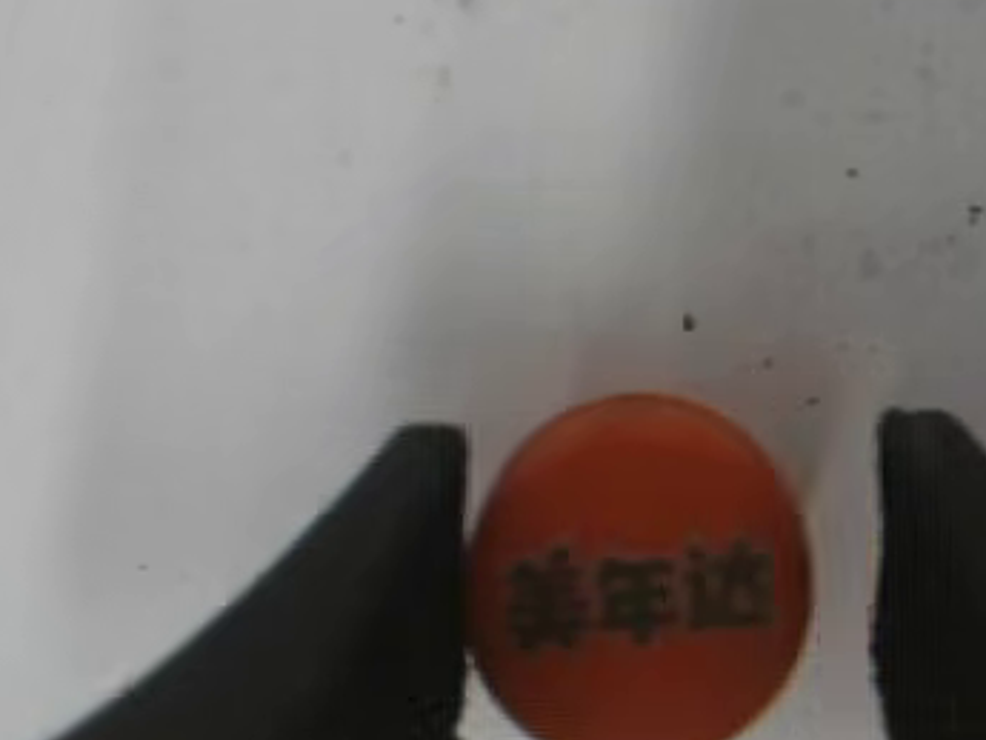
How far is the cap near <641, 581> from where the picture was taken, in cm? Depth: 10.9 cm.
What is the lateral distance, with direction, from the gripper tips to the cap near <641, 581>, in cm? For the cap near <641, 581>: 0.3 cm left.
